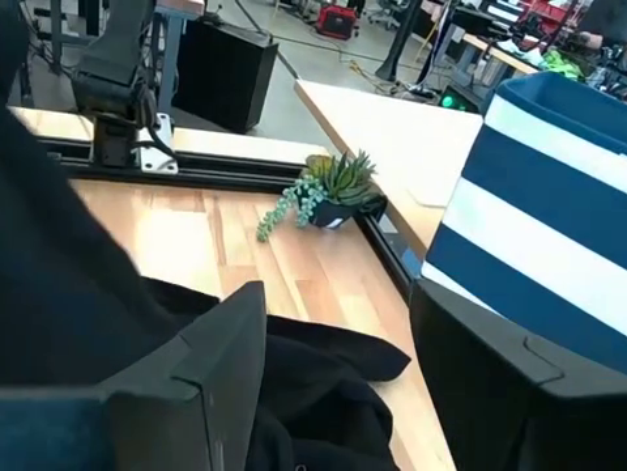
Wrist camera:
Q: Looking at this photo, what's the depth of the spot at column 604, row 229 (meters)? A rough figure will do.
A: about 0.41 m
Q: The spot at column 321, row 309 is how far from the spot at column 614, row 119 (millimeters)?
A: about 470 mm
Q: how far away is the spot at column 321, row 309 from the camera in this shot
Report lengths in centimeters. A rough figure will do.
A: about 50 cm
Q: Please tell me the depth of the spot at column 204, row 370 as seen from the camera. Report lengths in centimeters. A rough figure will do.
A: about 6 cm
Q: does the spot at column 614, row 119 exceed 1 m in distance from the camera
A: no
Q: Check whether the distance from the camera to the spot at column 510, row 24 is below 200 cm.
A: no
